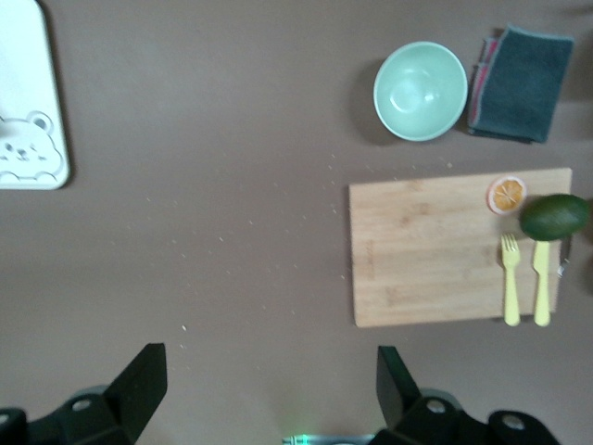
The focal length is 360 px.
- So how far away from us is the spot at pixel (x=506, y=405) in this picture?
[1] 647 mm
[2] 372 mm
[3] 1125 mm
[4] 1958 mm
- 1
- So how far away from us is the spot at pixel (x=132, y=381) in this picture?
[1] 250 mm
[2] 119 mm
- 2
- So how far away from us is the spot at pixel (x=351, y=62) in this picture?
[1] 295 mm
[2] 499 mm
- 2
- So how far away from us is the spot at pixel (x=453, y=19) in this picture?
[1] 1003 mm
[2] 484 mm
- 2
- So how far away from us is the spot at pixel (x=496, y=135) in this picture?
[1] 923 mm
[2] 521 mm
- 2
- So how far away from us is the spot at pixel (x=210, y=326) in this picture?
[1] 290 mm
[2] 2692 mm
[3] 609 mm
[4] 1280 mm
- 3
